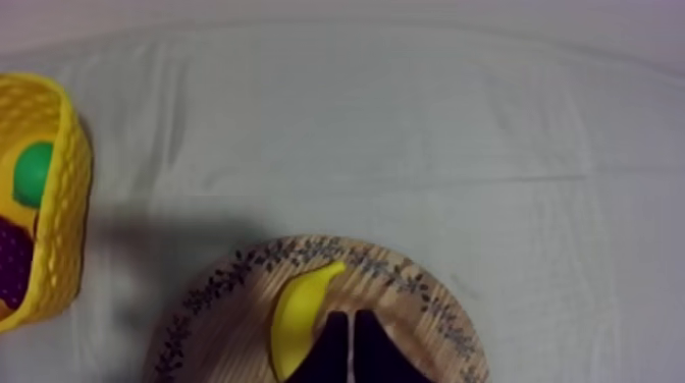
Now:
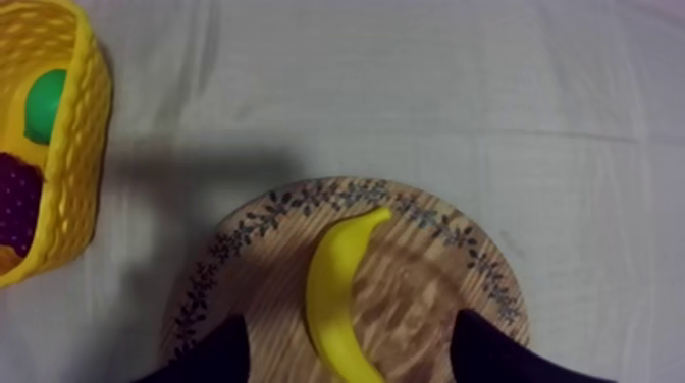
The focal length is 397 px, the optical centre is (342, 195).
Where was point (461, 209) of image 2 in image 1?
[411, 257]
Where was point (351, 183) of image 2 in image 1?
[307, 241]
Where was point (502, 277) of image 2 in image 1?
[455, 318]
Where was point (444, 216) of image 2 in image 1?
[396, 266]
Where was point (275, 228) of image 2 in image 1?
[242, 283]
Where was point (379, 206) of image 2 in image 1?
[334, 260]
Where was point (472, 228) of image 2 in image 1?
[423, 275]
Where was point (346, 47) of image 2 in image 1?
[300, 116]
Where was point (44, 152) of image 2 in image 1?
[32, 215]
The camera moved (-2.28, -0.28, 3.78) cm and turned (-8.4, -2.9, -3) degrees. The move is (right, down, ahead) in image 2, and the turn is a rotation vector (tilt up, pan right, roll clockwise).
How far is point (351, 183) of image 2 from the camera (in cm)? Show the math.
Same point in image 1: (307, 241)
Lens distortion: small
With the camera's turn undone = (307, 241) rotated by (8.4, 2.9, 3) degrees = (327, 181)
Disparity in x = 327 - 351 = -24 px
Pixels from centre = 327 - 342 = -15 px
Depth = (focal length * move right - pixels from centre * move ahead) / disparity = (397 * (-2.28) - (-15) * 3.78) / (-24) = (-905.16 - (-56.7)) / (-24) = -848.46 / (-24) = 35.4 cm
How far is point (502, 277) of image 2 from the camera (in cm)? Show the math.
Same point in image 1: (455, 318)
Lens distortion: too large to triangulate
Estimated depth: about 34.9 cm
